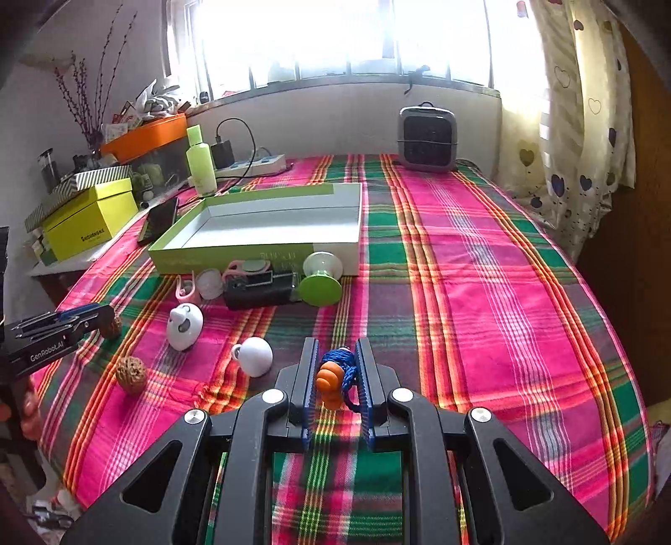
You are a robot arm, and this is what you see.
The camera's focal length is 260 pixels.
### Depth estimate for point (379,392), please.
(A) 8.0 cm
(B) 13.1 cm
(A) 8.0 cm

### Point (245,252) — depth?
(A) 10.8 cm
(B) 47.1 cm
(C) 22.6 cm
(C) 22.6 cm

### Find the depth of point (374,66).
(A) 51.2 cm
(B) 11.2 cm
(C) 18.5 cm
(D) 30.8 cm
(A) 51.2 cm

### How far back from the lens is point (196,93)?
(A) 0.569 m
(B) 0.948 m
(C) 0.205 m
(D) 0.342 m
(A) 0.569 m

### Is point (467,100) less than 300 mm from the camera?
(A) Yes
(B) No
(B) No

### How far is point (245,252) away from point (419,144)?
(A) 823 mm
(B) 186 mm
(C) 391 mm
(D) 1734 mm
(C) 391 mm

